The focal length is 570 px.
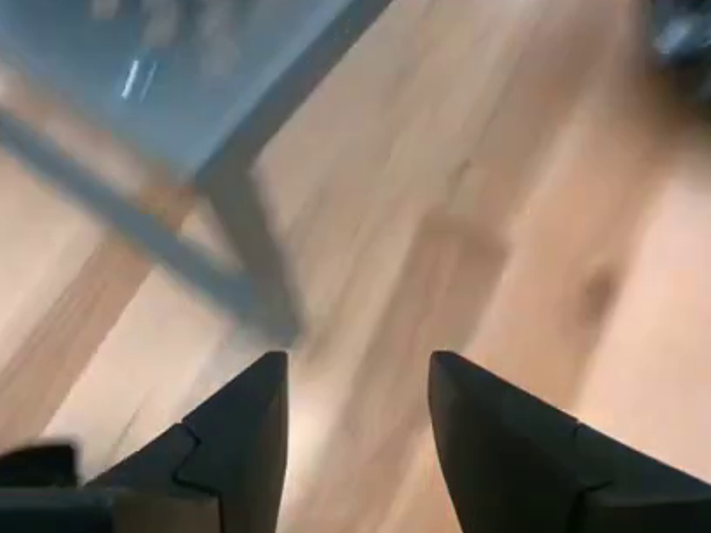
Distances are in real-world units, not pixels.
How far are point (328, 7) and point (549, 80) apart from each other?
0.630ft

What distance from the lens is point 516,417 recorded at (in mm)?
78

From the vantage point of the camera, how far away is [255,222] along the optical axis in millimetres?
136

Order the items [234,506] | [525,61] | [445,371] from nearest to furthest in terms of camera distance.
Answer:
[234,506]
[445,371]
[525,61]

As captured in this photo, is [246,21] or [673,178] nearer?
[246,21]

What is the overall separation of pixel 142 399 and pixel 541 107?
215 millimetres

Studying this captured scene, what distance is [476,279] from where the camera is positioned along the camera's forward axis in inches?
9.15

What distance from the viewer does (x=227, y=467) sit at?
6.2cm

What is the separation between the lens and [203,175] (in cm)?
9.8

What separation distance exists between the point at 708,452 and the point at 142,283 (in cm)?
22.4

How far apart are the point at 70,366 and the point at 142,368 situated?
30mm

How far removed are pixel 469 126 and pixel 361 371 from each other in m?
0.123

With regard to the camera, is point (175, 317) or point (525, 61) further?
point (525, 61)

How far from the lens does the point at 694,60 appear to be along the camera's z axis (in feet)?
0.798

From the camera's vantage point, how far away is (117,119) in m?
0.099

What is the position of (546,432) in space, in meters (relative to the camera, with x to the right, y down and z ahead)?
(0.024, 0.021, 0.073)

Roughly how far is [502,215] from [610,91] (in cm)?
8.2

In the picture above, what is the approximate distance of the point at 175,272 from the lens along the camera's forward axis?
0.768 feet

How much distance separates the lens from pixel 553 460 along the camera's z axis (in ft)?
0.215

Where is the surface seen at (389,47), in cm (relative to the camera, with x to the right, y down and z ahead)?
(1.6, -10.7, 28.1)

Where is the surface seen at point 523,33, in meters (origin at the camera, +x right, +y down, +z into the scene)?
(0.080, -0.112, 0.281)

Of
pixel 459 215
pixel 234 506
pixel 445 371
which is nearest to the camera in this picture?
pixel 234 506
